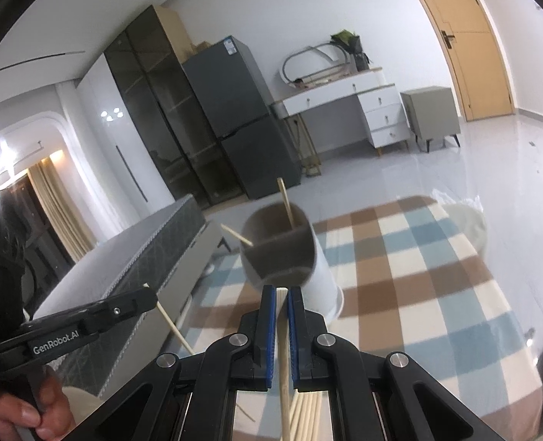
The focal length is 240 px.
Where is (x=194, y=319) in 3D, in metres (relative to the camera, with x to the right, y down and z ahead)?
(-0.173, 0.219, 0.471)

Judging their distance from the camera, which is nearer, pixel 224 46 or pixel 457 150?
pixel 457 150

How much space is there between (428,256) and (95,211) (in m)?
3.38

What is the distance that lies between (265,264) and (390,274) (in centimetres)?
21.0

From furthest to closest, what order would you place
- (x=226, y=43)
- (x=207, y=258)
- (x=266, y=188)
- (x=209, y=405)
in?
(x=266, y=188) > (x=226, y=43) > (x=207, y=258) > (x=209, y=405)

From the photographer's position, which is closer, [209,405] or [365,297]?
[209,405]

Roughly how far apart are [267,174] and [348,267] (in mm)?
1632

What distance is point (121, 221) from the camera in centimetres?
238.1

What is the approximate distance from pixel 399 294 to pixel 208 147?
2.03 m

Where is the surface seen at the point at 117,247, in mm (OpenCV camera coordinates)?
(-902, 146, 1158)

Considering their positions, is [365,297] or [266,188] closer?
[365,297]

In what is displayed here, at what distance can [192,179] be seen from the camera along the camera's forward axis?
222.3 cm

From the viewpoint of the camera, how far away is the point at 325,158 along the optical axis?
2.28m

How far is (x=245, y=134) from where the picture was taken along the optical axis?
1.80 meters

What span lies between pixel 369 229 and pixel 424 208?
14.1cm

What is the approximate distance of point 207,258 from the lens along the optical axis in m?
1.20

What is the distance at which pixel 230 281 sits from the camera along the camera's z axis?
54.4cm

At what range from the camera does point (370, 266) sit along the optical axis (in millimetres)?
391

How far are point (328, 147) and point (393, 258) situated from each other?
210.2 cm

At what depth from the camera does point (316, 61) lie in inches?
70.74

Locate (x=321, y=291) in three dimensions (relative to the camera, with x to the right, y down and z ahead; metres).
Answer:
(0.066, 0.093, 0.297)

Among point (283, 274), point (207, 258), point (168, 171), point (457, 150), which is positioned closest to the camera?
point (283, 274)

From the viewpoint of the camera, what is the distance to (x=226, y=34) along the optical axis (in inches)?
70.87
